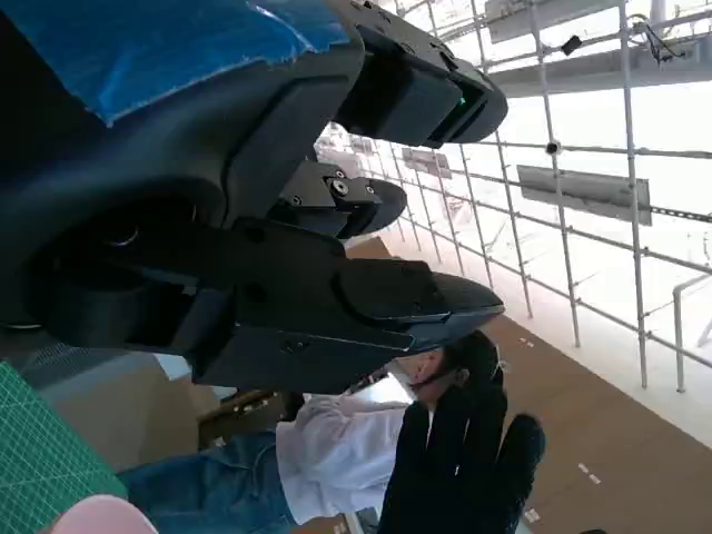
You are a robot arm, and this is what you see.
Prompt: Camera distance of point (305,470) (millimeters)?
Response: About 822 mm from the camera.

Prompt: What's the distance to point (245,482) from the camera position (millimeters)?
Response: Roughly 829 mm from the viewpoint.

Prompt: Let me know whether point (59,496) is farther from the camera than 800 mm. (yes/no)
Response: No

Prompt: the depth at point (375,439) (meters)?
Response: Around 0.799 m.

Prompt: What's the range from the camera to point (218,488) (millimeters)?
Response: Approximately 813 mm.

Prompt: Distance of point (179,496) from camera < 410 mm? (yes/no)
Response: No

